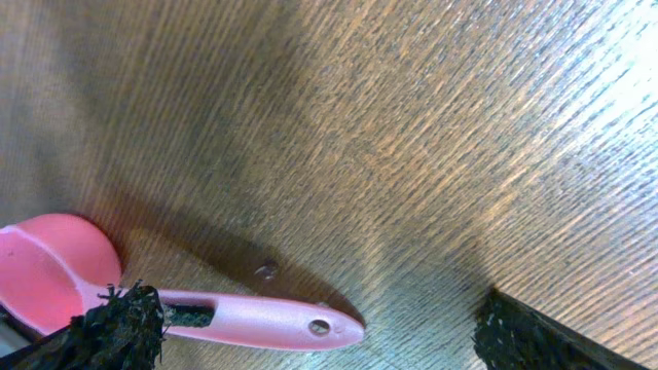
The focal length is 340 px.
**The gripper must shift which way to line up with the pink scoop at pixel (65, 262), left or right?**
It's left for the pink scoop at pixel (65, 262).

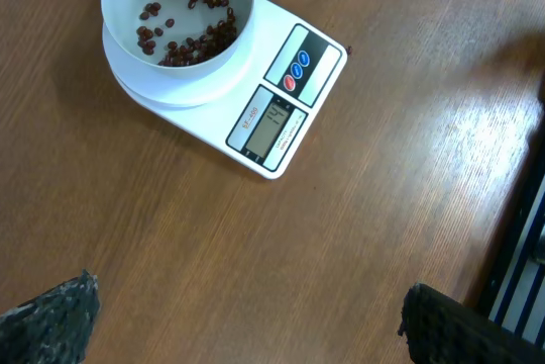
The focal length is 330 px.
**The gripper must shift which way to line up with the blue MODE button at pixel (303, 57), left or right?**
It's right for the blue MODE button at pixel (303, 57).

